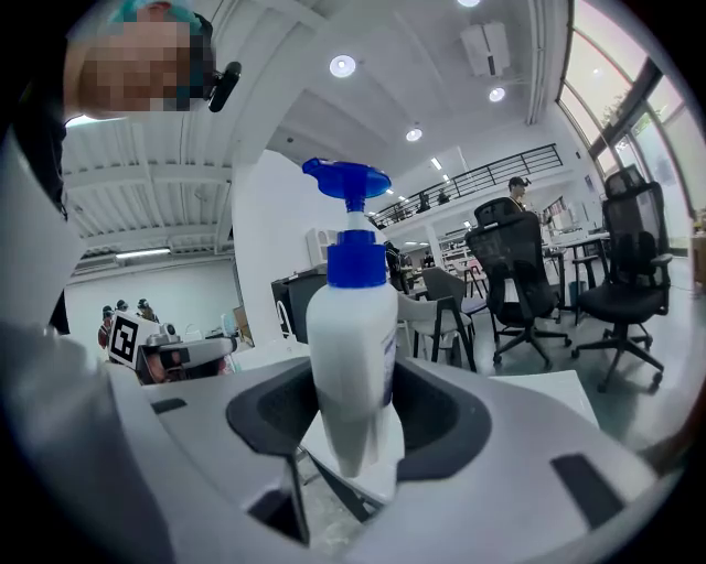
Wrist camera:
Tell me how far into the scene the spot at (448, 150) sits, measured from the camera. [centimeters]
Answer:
Its depth is about 418.9 cm.
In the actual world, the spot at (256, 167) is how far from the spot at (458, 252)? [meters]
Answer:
My estimate is 5.440 m.
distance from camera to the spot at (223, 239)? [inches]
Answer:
The depth is 115.6 in.
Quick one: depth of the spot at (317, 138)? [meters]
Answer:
Approximately 4.242 m.
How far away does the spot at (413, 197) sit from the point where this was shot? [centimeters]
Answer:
577.2 cm or so.
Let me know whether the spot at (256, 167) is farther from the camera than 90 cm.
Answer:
Yep.
